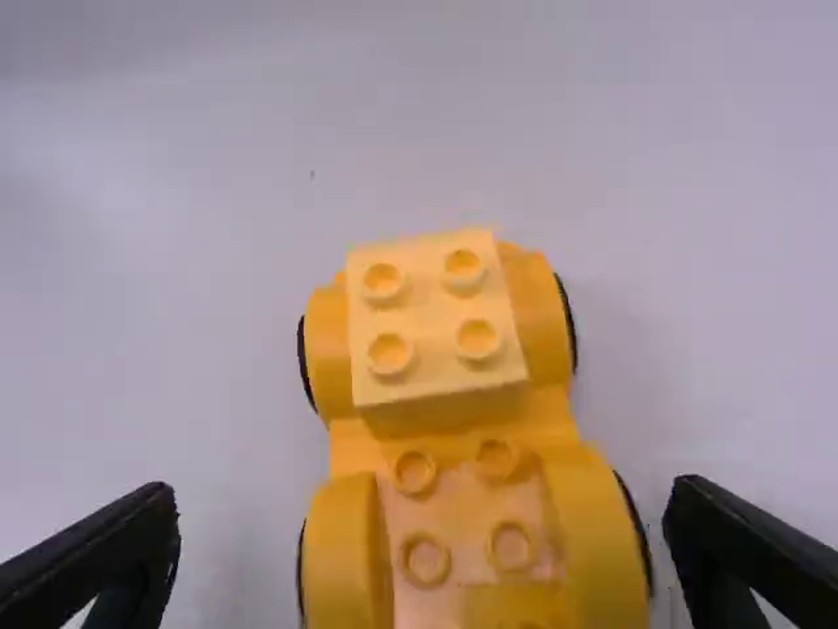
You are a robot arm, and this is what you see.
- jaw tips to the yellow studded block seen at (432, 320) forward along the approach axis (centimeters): 1.8
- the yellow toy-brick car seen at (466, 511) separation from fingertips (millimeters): 8
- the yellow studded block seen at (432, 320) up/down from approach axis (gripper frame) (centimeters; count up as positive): 3.0
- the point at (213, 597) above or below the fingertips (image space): below
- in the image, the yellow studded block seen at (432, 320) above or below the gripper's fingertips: above
